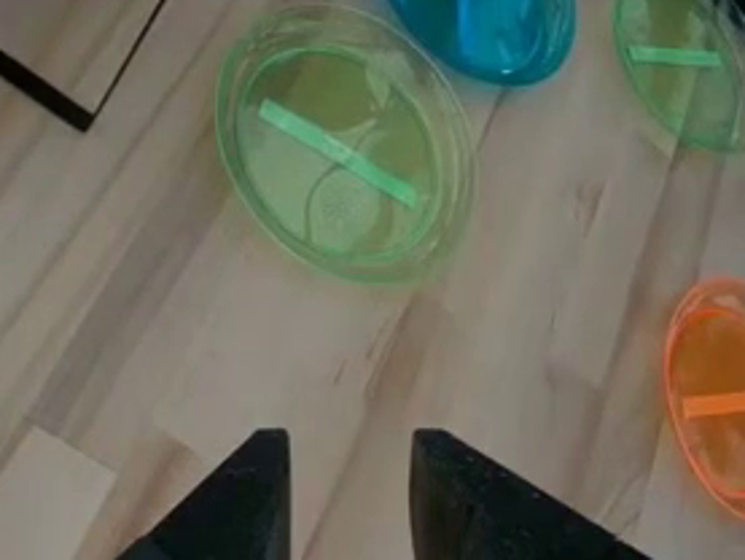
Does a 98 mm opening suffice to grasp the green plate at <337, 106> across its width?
nope
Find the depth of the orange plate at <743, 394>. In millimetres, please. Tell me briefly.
Relative to the camera, the orange plate at <743, 394> sits at a depth of 562 mm.
